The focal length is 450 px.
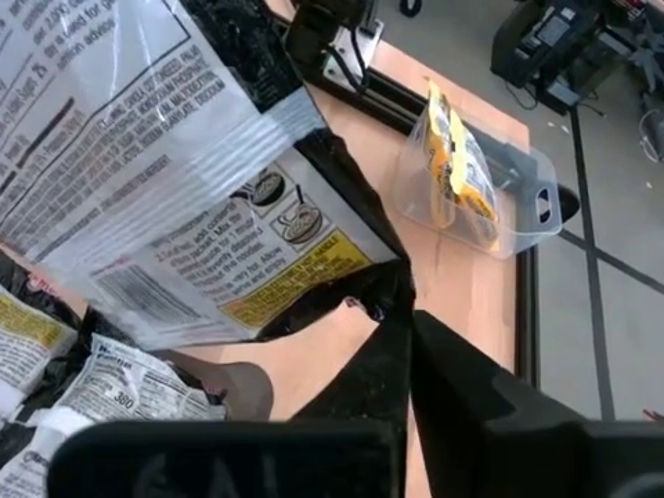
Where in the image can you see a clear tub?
[516, 208]

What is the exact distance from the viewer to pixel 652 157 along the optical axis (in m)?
2.930

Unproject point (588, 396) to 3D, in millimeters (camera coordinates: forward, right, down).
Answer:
(1649, 991, 569)

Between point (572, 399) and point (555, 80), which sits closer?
point (572, 399)

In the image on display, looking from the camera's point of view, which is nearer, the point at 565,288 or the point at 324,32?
the point at 324,32

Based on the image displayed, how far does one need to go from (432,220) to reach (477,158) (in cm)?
8.9

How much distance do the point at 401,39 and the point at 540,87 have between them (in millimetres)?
953

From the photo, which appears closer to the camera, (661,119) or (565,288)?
(565,288)

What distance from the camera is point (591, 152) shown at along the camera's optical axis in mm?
2619

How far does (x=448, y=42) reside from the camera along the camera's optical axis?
2.579 metres

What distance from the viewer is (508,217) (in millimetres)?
611

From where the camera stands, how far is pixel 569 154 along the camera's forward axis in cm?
250.6

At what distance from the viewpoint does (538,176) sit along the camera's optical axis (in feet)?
1.942

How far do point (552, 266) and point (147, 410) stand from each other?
6.580 feet

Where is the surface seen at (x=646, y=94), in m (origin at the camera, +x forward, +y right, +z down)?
(3.398, 2.522, -1.238)

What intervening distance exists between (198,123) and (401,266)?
2.12 inches

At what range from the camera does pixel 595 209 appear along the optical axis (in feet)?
7.642

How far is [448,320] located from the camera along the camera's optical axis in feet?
1.585
